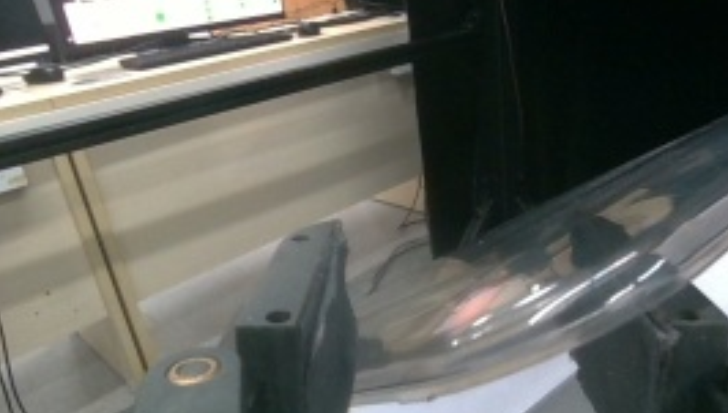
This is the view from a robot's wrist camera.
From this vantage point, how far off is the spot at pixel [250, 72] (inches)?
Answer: 44.5 inches.
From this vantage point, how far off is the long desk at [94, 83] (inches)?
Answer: 51.6 inches.
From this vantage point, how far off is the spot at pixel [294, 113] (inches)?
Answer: 61.7 inches.
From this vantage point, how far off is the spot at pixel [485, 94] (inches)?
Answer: 56.5 inches.
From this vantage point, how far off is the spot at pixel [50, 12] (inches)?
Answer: 57.7 inches.
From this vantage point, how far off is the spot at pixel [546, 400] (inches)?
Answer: 12.5 inches.
